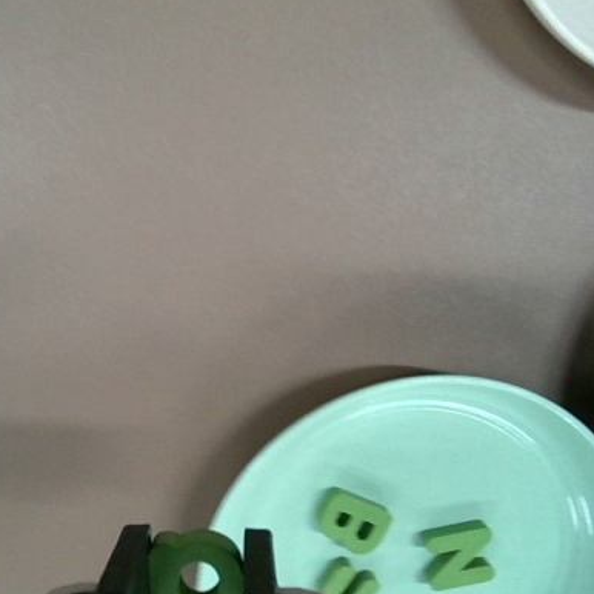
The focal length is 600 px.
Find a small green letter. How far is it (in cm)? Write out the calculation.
Position in the image: (356, 522)
Opposite edges: (320, 509), (383, 535)
Size in pixels = sqrt((383 - 320)**2 + (535 - 509)**2) = 68 px
Actual size ~ 3.2 cm
Distance = focal length * actual size / size in pixels = 600 * 3.2 / 68 = 28.2 cm
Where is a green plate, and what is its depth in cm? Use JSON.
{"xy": [437, 448], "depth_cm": 26.9}
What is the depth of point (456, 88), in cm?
23.7
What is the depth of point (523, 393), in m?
0.242
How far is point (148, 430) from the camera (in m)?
0.264
